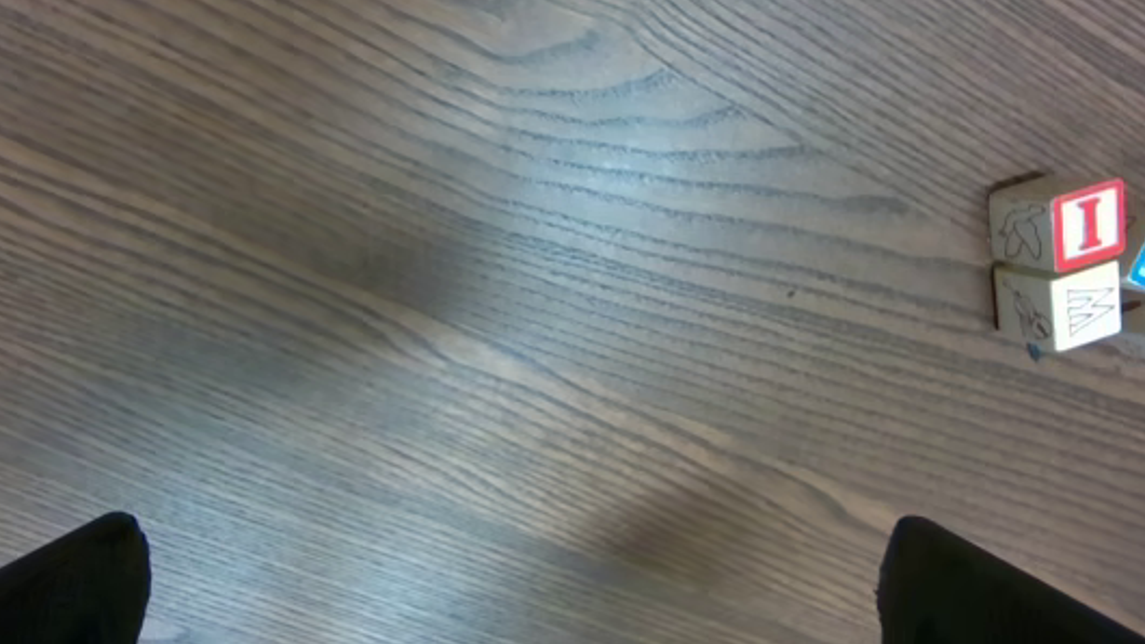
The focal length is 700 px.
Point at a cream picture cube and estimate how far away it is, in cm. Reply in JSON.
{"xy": [1055, 307], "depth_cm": 27.4}
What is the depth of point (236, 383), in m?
0.266
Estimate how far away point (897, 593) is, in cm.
8.5
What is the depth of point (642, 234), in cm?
27.5
